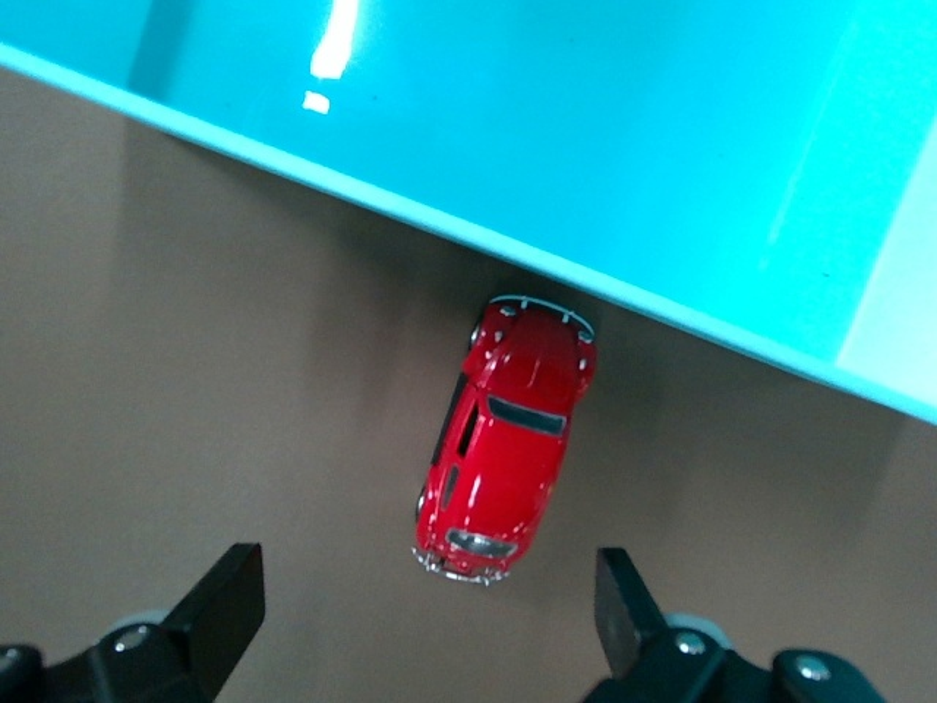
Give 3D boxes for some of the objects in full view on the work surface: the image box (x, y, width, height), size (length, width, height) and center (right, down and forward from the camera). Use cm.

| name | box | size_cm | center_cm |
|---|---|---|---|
| red toy car | [413, 296, 183, 290] | [11.4, 4.6, 3.0] | [1.2, 3.5, 21.9] |

